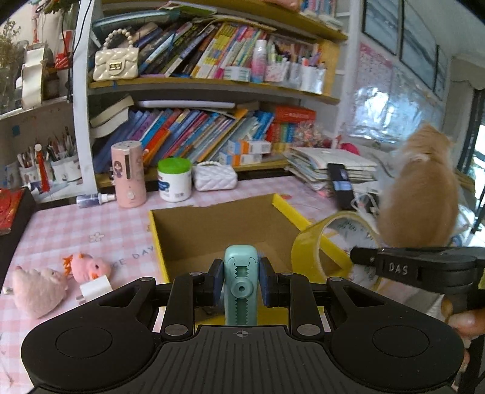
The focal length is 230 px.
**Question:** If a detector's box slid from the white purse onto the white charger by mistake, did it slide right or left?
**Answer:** Left.

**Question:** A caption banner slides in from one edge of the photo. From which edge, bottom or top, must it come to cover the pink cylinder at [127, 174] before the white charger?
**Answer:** Top.

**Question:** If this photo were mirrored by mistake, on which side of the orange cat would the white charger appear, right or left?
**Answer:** Right.

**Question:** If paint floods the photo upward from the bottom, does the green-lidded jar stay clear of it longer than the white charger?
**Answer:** Yes.

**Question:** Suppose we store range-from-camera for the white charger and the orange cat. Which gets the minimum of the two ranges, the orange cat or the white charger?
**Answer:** The white charger.

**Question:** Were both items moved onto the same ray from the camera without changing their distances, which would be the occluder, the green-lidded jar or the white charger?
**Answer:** The white charger.

